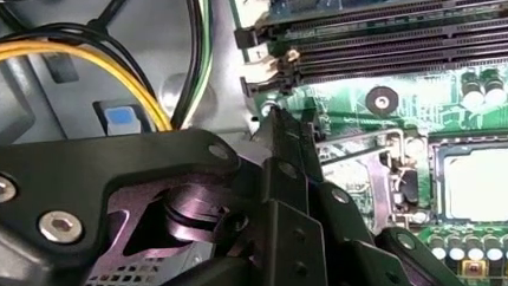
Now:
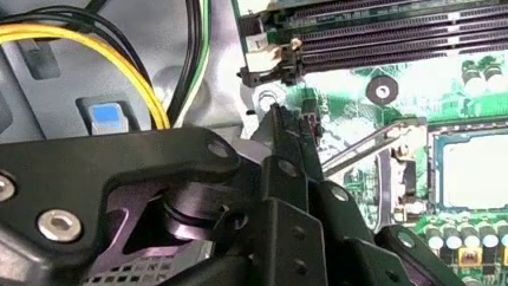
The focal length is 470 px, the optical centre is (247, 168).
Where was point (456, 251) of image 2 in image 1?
[460, 262]
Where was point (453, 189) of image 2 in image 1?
[454, 201]
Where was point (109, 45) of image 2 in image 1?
[109, 58]
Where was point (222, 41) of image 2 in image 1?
[227, 50]
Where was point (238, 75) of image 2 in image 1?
[240, 83]
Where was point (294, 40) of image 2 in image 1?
[292, 52]
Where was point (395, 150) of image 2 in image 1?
[395, 160]
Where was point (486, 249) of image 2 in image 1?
[491, 262]
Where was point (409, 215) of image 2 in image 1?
[411, 224]
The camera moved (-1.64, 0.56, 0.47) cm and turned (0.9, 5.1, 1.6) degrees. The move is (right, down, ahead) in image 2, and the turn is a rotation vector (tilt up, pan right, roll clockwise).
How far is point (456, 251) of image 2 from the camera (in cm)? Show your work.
In image 1: (460, 262)
Lens distortion: small
With the camera's turn undone = (460, 262) rotated by (-0.9, -5.1, -1.6) degrees = (414, 261)
Disparity in x = 414 − 456 = -42 px
Pixels from centre = 414 − 247 = 167 px
Depth = (focal length × move right − pixels from centre × move ahead) ÷ disparity = (470 × (-1.64) − 167 × 0.47) ÷ (-42) = (-770.8 − 78.49) ÷ (-42) = -849.29 ÷ (-42) = 20.2 cm
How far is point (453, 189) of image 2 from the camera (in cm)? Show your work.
In image 1: (454, 201)
Lens distortion: small
With the camera's turn undone = (454, 201) rotated by (-0.9, -5.1, -1.6) degrees = (407, 202)
Disparity in x = 407 − 453 = -46 px
Pixels from centre = 407 − 247 = 160 px
Depth = (focal length × move right − pixels from centre × move ahead) ÷ disparity = (470 × (-1.64) − 160 × 0.47) ÷ (-46) = (-770.8 − 75.2) ÷ (-46) = -846 ÷ (-46) = 18.4 cm
